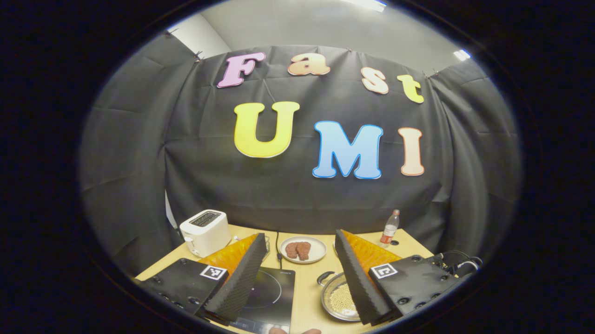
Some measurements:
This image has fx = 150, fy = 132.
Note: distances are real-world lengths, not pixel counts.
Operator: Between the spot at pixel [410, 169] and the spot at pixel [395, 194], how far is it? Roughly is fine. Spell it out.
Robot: Nineteen centimetres
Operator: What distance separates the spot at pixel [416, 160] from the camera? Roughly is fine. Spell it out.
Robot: Sixty-three centimetres
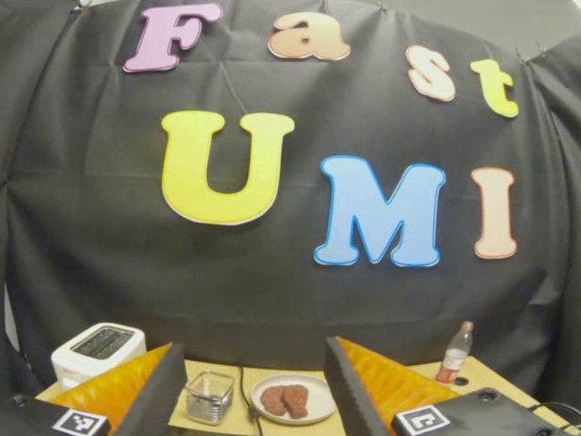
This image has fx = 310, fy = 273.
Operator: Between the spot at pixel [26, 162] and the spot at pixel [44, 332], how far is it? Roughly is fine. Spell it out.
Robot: Fifty-nine centimetres
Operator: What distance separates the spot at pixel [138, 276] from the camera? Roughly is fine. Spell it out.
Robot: Sixty-five centimetres
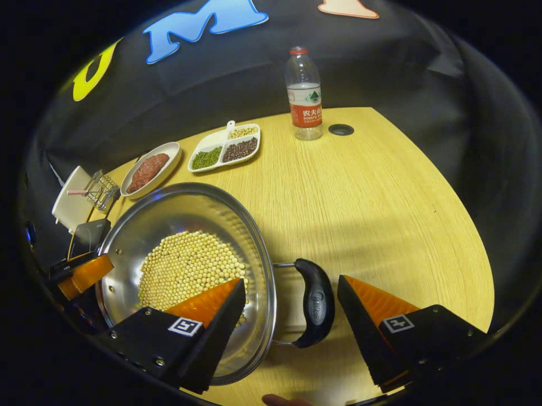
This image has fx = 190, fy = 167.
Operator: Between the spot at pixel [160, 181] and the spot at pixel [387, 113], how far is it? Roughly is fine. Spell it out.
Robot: Sixty-six centimetres
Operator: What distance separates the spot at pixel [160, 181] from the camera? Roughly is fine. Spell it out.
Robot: Thirty-seven centimetres
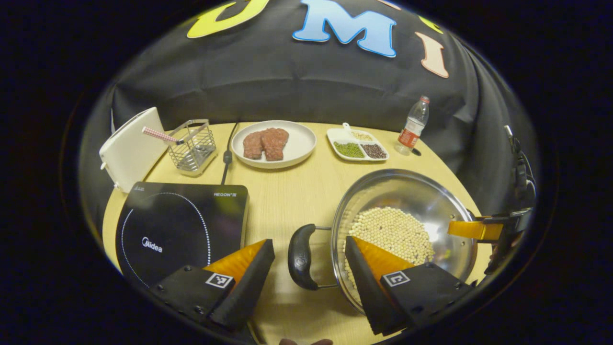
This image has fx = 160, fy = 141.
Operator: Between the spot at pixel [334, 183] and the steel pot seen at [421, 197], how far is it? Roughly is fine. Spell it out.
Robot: Eighteen centimetres
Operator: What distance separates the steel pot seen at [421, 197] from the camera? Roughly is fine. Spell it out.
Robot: Twenty-one centimetres
